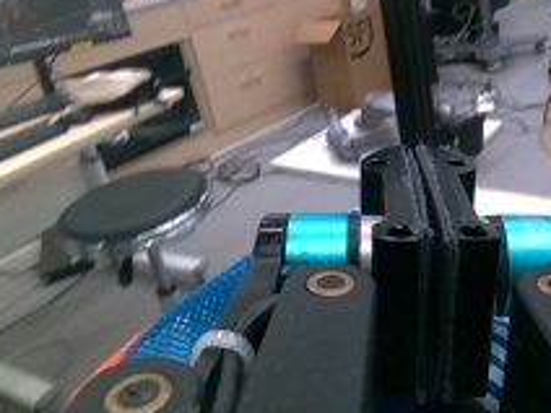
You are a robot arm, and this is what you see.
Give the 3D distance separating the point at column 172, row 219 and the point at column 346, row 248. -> 1.10 m
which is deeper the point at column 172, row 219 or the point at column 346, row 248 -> The point at column 172, row 219
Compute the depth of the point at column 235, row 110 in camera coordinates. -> 3.01 m
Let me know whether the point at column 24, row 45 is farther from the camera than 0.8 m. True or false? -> True
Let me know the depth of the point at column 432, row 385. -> 0.09 m
